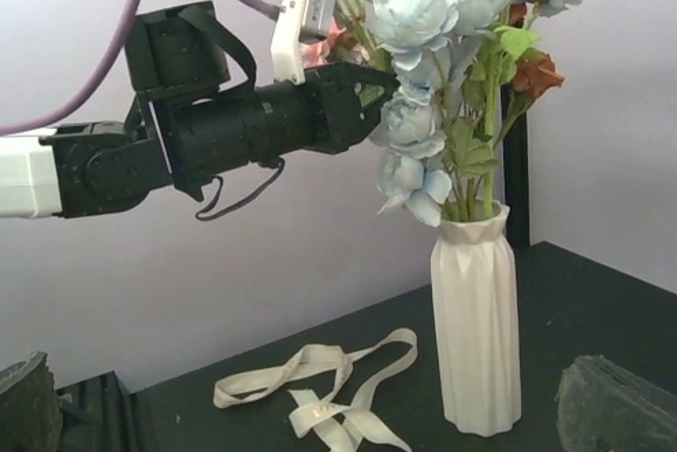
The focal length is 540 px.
I'd like to know the width of the vase at x=472, y=255. Answer in centimeters.
I'd say 7.8 cm.

Which is closer to the camera if you compare the vase at x=472, y=255 and the ribbon at x=315, y=415?
Looks like the vase.

